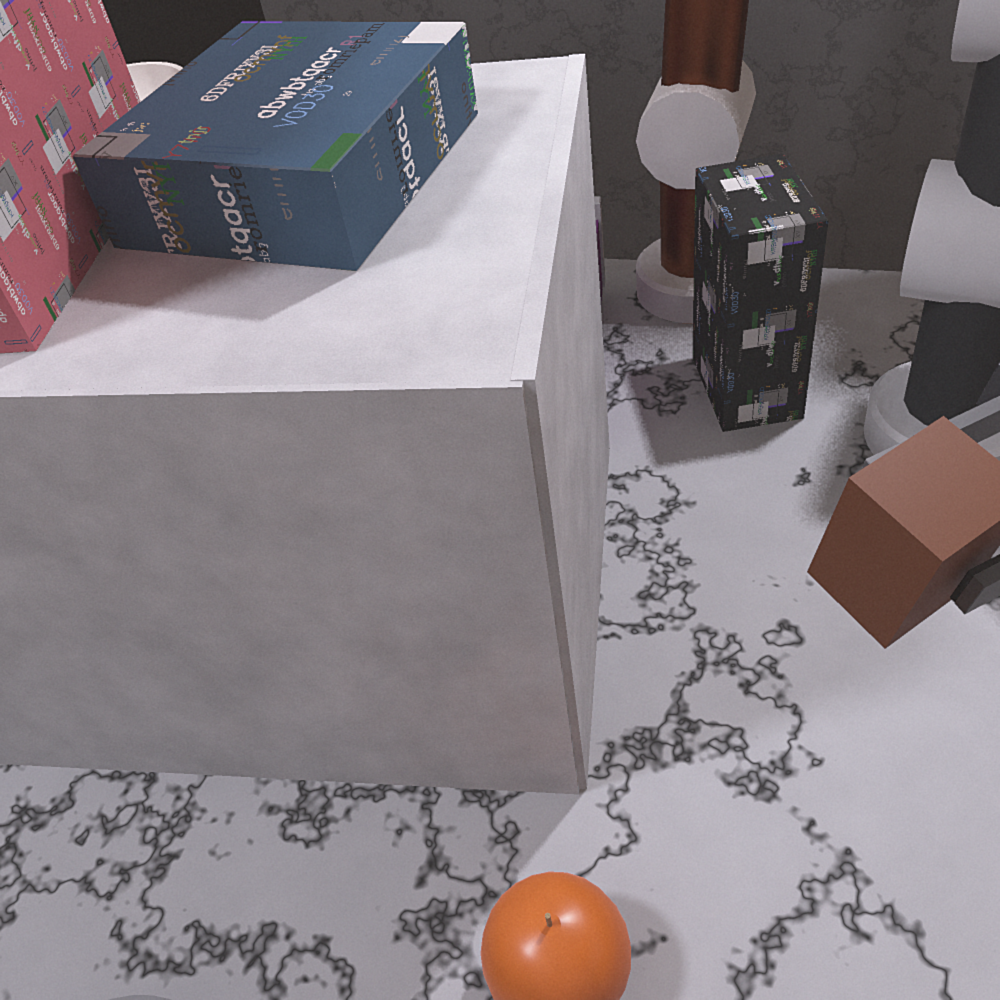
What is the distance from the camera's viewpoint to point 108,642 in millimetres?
505

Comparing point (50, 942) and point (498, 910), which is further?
point (50, 942)

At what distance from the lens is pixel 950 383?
649 mm

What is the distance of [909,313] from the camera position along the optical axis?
0.83m

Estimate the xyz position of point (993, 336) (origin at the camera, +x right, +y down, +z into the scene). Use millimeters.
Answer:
(307, -102, 615)

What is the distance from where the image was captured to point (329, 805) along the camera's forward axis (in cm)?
57.5

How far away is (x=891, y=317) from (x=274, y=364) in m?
0.62

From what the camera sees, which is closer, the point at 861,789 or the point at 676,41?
the point at 861,789

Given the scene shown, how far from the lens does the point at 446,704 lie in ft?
1.67

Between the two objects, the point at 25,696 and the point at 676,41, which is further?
the point at 676,41

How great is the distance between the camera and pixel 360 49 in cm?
46.8

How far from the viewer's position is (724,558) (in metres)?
0.67

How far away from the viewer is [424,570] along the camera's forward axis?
1.415 ft

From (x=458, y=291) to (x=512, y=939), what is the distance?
11.34 inches

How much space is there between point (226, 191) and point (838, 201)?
0.80 metres

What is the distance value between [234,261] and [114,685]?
246 millimetres

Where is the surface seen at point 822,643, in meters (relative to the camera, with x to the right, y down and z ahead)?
(0.199, 0.089, 0.610)
